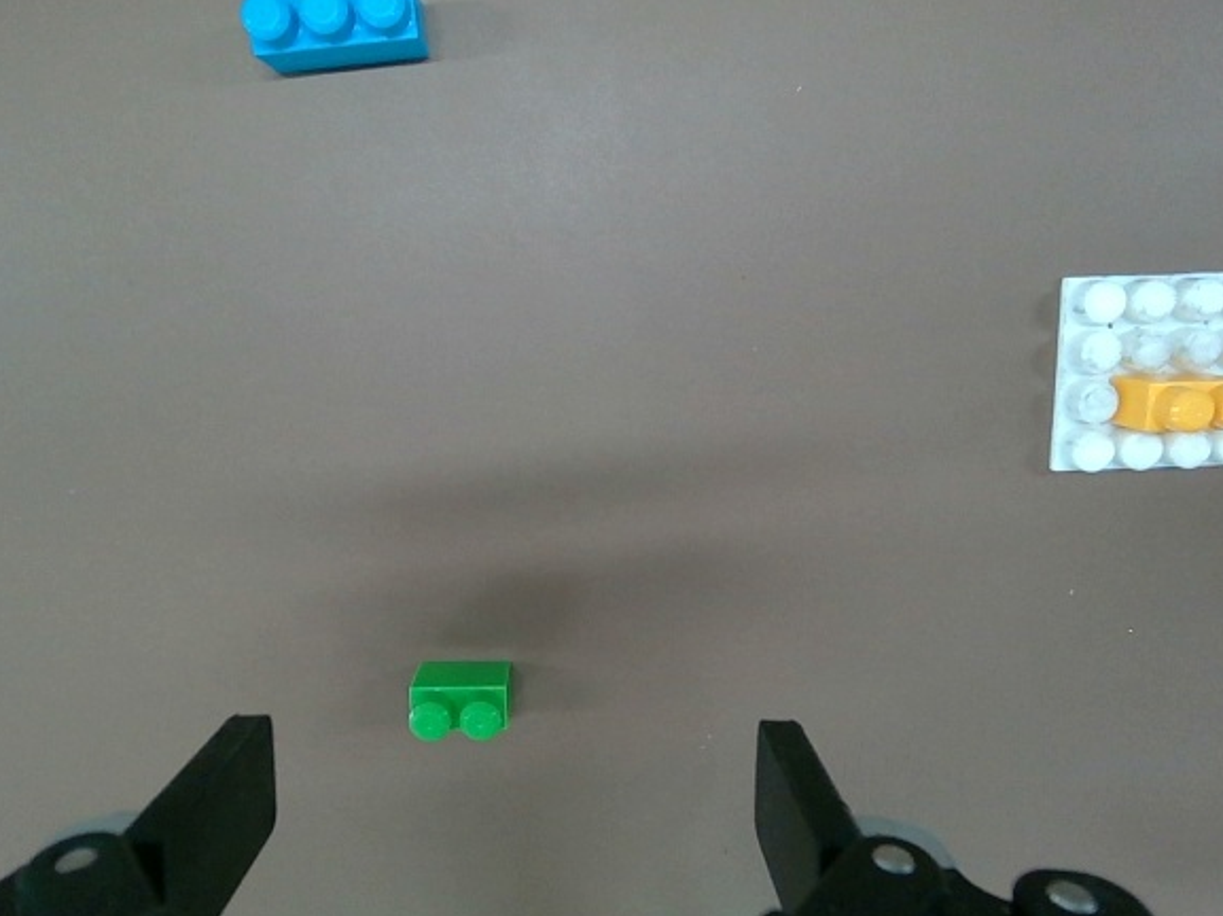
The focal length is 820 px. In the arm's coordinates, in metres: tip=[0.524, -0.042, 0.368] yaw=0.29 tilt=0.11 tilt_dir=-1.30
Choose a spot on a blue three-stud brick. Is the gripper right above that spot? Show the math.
Blue three-stud brick: at (331, 26)
Going straight down, the gripper lands at: (555, 412)
Gap right in the image ≈ -0.118 m
Gap up in the image ≈ 0.226 m
Image right, in the arm's axes = (cos(yaw), sin(yaw)) = (cos(0.29), sin(0.29)) = (0.958, 0.286)
Image up, in the arm's axes = (-sin(yaw), cos(yaw)) = (-0.286, 0.958)
Move = gap right × image right + gap up × image up = -0.118 × (0.958, 0.286) + 0.226 × (-0.286, 0.958) = (-0.178, 0.183) m
New position = tip + move = (0.524, -0.042) + (-0.178, 0.183) = (0.346, 0.141) m
Distance to move = √((-0.178)² + 0.183²) = 0.255 m
Lined up (within 0.02 m)? 0.255 ≥ 0.02, so no
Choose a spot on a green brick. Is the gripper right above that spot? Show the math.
Green brick: at (452, 694)
Going straight down, the gripper lands at: (555, 412)
Gap right in the image ≈ -0.069 m
Gap up in the image ≈ -0.176 m
Image right, in the arm's axes = (cos(yaw), sin(yaw)) = (cos(0.29), sin(0.29)) = (0.958, 0.286)
Image up, in the arm's axes = (-sin(yaw), cos(yaw)) = (-0.286, 0.958)
Move = gap right × image right + gap up × image up = -0.069 × (0.958, 0.286) + (-0.176) × (-0.286, 0.958) = (-0.016, -0.188) m
New position = tip + move = (0.524, -0.042) + (-0.016, -0.188) = (0.508, -0.230) m
Distance to move = √((-0.016)² + (-0.188)²) = 0.189 m
Lined up (within 0.02 m)? 0.189 ≥ 0.02, so no
